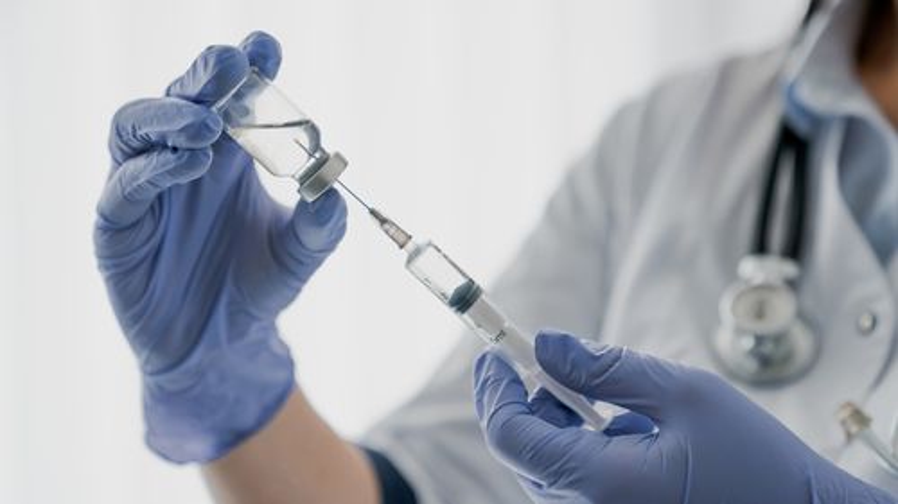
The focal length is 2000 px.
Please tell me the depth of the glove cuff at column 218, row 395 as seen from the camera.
About 932 mm from the camera.
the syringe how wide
About 14 mm across.
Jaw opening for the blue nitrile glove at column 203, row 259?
About 107 mm across.
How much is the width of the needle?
Around 5 mm, I'd say.
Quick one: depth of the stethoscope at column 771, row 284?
Estimated at 981 mm.
